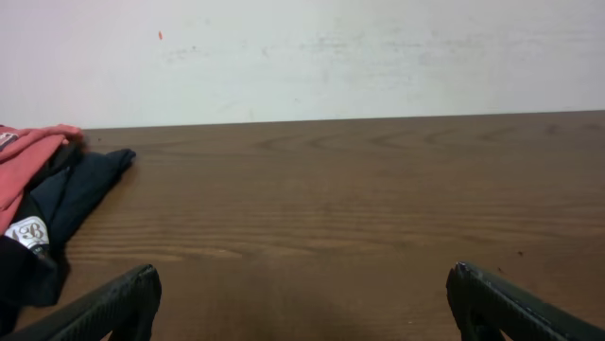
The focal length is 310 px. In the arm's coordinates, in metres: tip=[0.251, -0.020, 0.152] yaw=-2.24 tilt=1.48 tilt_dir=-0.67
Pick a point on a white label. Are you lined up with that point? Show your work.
White label: at (25, 231)
Where the gripper would land if it went straight down: below the picture
Gap right in the picture ≈ -0.274 m
Gap up in the picture ≈ 0.158 m
Picture right, in the arm's axes = (cos(yaw), sin(yaw)) = (cos(-2.24), sin(-2.24)) = (-0.620, -0.784)
Picture up, in the arm's axes = (-sin(yaw), cos(yaw)) = (0.784, -0.620)
Move = gap right × picture right + gap up × picture up = -0.274 × (-0.620, -0.784) + 0.158 × (0.784, -0.620) = (0.294, 0.117) m
Goal = tip + move = (0.251, -0.020) + (0.294, 0.117) = (0.545, 0.097) m
Distance to move = √(0.294² + 0.117²) = 0.316 m
Lined up (within 0.02 m)? 0.316 ≥ 0.02, so no
